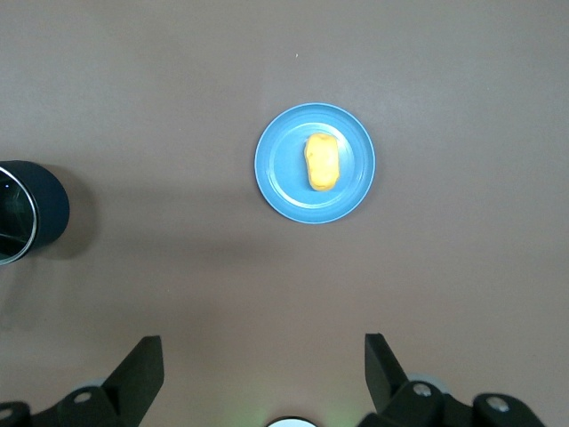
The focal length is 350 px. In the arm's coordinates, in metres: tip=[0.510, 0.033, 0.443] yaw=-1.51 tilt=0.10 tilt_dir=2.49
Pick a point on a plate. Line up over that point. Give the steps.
Plate: pixel (281, 173)
Where the gripper would land: (293, 201)
Offset right in the picture ≈ -0.020 m
Offset up in the picture ≈ 0.049 m
Picture right, in the arm's axes = (cos(yaw), sin(yaw)) = (cos(-1.51), sin(-1.51)) = (0.061, -0.998)
Picture up, in the arm's axes = (-sin(yaw), cos(yaw)) = (0.998, 0.061)
Move = offset right * picture right + offset up * picture up = -0.020 * (0.061, -0.998) + 0.049 * (0.998, 0.061) = (0.048, 0.023) m
Target = tip + move = (0.510, 0.033) + (0.048, 0.023) = (0.558, 0.056) m
Length of the move = sqrt(0.048^2 + 0.023^2) = 0.053 m
Already lined up (within 0.02 m)? 0.053 >= 0.02, so no
